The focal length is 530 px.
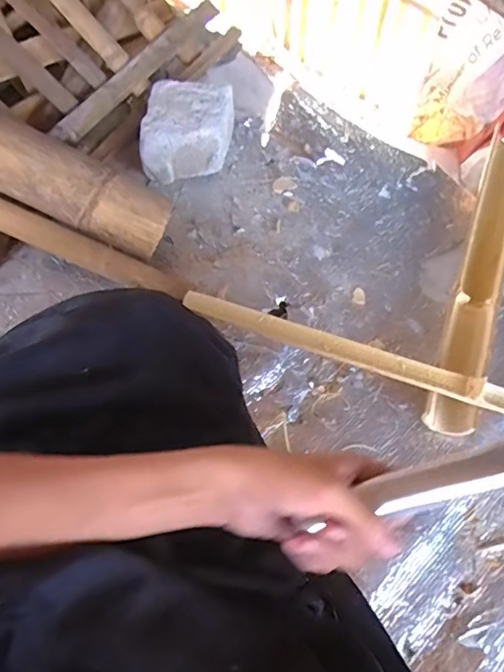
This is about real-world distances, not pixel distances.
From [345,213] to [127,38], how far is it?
0.43m

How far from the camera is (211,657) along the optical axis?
370 millimetres

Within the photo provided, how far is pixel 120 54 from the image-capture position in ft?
2.55

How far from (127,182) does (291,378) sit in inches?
12.35

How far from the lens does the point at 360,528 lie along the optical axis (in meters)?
0.36

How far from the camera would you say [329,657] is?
0.41m

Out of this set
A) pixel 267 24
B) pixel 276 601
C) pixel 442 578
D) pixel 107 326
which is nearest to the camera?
pixel 276 601

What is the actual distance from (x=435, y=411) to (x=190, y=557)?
327 mm

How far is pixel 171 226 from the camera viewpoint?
2.382ft

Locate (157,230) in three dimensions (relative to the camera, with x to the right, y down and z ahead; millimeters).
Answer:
(-116, -129, 653)

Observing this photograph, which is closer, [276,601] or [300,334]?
[276,601]

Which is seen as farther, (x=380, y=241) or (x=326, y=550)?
(x=380, y=241)

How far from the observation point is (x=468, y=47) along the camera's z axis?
1.17 metres

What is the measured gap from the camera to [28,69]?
2.543 feet

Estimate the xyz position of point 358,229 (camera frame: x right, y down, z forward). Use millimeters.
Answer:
(149, -150, 748)

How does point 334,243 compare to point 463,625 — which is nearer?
point 463,625

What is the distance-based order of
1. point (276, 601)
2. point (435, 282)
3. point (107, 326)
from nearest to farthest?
point (276, 601) < point (107, 326) < point (435, 282)

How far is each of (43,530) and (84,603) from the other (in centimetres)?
5.7

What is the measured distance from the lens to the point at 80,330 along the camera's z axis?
1.577 feet

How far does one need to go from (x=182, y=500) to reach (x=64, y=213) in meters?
0.41

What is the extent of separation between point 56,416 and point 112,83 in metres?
0.53

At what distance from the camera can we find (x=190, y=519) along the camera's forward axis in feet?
1.31

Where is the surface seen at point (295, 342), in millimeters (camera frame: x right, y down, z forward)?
(51, 7, 616)
